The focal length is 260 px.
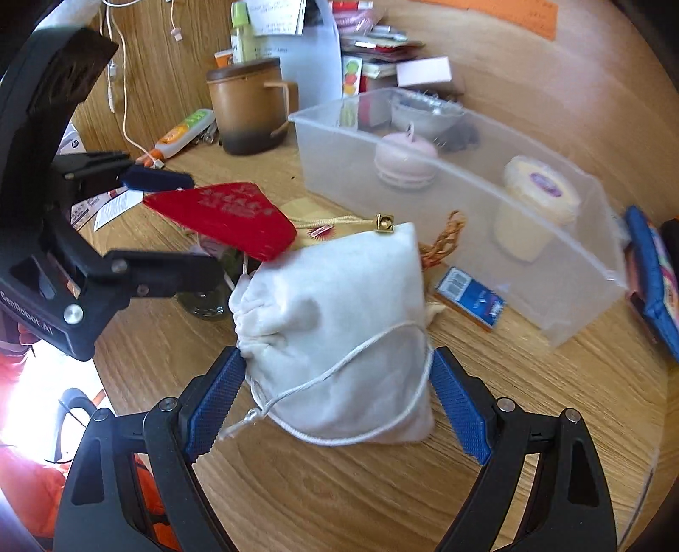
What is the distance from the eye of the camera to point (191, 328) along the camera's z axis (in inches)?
5.91

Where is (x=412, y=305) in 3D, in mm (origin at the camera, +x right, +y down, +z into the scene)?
(34, 10, 111)

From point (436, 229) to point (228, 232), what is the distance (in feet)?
0.415

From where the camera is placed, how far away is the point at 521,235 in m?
0.115

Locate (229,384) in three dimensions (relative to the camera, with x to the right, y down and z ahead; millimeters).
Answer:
(-40, 39, 90)

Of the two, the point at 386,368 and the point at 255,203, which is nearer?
the point at 386,368

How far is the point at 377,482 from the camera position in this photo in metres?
0.100

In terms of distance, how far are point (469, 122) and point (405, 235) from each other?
192 mm

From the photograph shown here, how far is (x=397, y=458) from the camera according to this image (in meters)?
0.107

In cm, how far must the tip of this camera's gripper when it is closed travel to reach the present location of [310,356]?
3.6

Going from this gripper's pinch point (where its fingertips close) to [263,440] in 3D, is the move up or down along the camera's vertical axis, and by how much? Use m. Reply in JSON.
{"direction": "down", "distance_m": 0.044}

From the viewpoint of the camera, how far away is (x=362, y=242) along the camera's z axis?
0.121 m

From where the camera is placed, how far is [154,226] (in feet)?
0.697

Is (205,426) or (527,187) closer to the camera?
(205,426)

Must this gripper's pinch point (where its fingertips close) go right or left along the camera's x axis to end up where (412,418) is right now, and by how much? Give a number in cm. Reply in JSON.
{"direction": "right", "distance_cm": 3.3}

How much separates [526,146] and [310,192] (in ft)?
0.725

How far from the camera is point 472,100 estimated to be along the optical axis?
264 millimetres

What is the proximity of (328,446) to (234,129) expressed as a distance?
0.310 m

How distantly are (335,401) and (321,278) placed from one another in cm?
4.7

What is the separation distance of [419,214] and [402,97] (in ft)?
0.605

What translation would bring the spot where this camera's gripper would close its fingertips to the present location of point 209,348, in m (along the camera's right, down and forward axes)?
(-0.077, 0.004, 0.013)

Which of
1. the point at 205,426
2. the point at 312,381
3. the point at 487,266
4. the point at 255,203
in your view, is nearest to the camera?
the point at 205,426

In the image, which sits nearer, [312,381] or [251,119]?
[312,381]

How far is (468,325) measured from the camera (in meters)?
0.149

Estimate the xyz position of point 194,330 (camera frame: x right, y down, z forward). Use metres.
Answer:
(-0.090, 0.031, 0.149)

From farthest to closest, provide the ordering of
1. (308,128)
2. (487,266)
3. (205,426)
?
(308,128)
(487,266)
(205,426)

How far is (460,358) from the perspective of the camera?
138 mm
